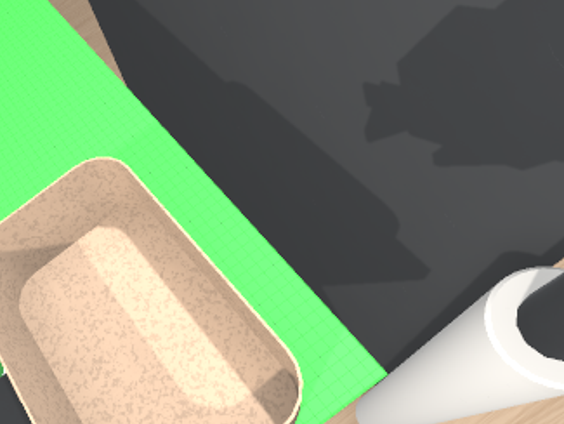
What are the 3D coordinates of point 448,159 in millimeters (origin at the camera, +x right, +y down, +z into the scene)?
(130, -37, 401)

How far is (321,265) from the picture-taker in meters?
0.806

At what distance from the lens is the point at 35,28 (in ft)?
1.872

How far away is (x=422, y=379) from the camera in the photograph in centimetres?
48.9

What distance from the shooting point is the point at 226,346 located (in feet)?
1.141

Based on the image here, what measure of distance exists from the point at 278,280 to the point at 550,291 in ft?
0.604

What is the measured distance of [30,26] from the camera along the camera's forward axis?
57.3 cm

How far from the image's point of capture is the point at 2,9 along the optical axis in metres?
0.596

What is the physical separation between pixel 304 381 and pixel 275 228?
581 millimetres

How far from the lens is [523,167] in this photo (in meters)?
0.349

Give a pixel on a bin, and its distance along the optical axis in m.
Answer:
(129, 336), 0.352 m

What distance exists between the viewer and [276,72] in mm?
542

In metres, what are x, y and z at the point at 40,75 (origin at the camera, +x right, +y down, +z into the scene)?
(-0.302, -0.168, 0.527)
